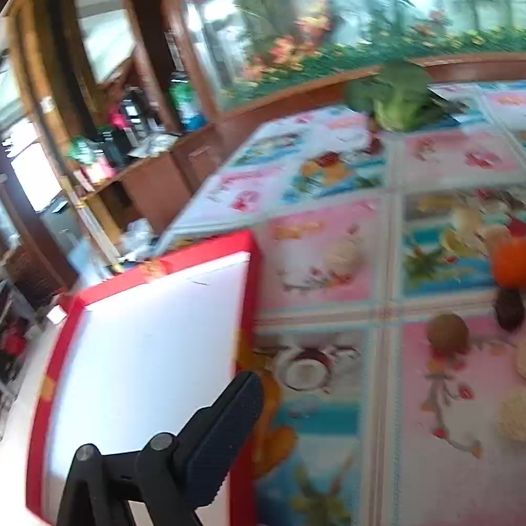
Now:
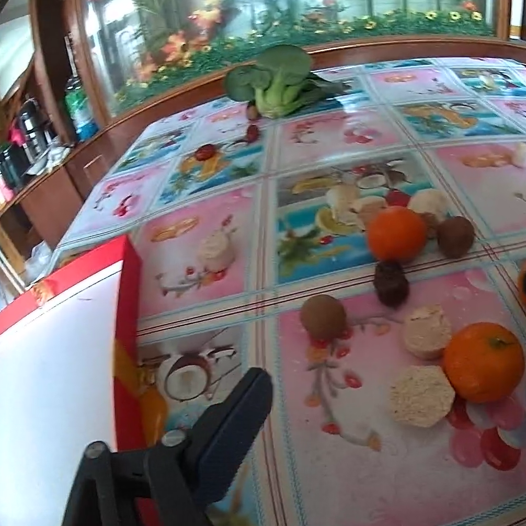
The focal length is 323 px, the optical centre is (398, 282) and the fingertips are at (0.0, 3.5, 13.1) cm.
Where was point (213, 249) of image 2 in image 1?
[342, 255]
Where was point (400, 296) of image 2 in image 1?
[516, 321]
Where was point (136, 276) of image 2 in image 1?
[257, 270]
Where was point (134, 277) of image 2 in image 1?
[255, 270]
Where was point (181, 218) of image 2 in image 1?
[306, 221]
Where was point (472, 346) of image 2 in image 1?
out of view
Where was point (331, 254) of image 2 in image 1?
[455, 275]
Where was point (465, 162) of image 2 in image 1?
out of view
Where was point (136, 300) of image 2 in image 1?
[256, 292]
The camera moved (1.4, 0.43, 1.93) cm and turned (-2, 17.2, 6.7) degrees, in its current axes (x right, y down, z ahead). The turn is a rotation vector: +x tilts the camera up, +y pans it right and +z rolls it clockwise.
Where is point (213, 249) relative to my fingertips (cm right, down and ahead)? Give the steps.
Same point in image 1: (342, 255)
Lens distortion: too large to triangulate
Depth ≈ 18.7 cm
Right of the camera ≈ -12.2 cm
Down from the camera ≈ -2.2 cm
Offset = (right, down, depth) - fingertips = (-12.2, -2.2, 18.7) - (0.0, 3.5, 13.1) = (-12.2, -5.7, 5.6) cm
Between the fingers? no
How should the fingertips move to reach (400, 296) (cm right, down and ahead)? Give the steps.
Same point in image 1: (516, 321)
Lens distortion: too large to triangulate
Depth ≈ 16.8 cm
Right of the camera = (x - centre x) * depth / focal length = (400 - 398) * 16.8 / 323 = 0.1 cm
Down from the camera = (y - centre y) * depth / focal length = (296 - 282) * 16.8 / 323 = 0.7 cm
Offset = (right, down, depth) - fingertips = (0.1, 0.7, 16.8) - (0.0, 3.5, 13.1) = (0.1, -2.8, 3.7) cm
Between the fingers? no
